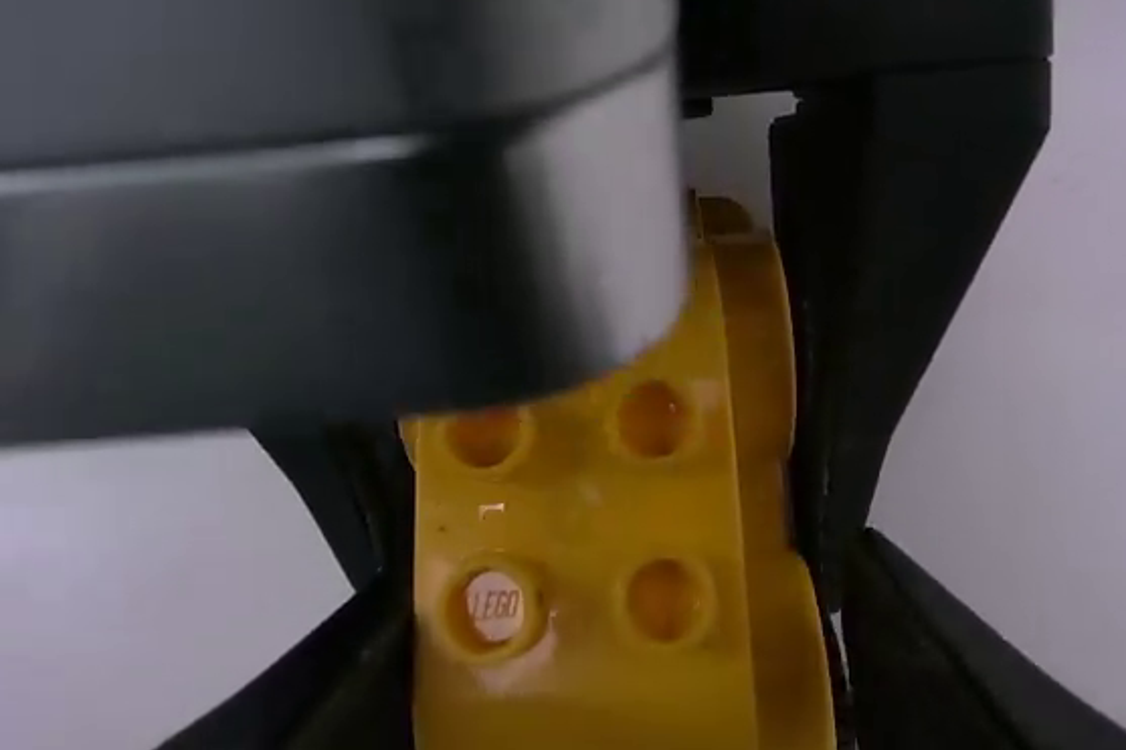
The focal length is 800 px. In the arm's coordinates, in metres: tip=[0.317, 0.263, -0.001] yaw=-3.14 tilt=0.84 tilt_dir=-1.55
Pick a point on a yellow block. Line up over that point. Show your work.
Yellow block: at (577, 500)
Where the gripper would land: (655, 576)
Gap right in the picture: about -0.008 m
Gap up in the picture: about 0.007 m
Picture right, in the arm's axes = (cos(yaw), sin(yaw)) = (cos(-3.14), sin(-3.14)) = (-1.000, -0.002)
Picture up, in the arm's axes = (-sin(yaw), cos(yaw)) = (0.002, -1.000)
Move = gap right * picture right + gap up * picture up = -0.008 * (-1.000, -0.002) + 0.007 * (0.002, -1.000) = (0.008, -0.007) m
New position = tip + move = (0.317, 0.263) + (0.008, -0.007) = (0.325, 0.256) m
Distance to move = sqrt(0.008^2 + (-0.007)^2) = 0.011 m
Lined up to begin with (within 0.02 m)? 0.011 < 0.02, so yes
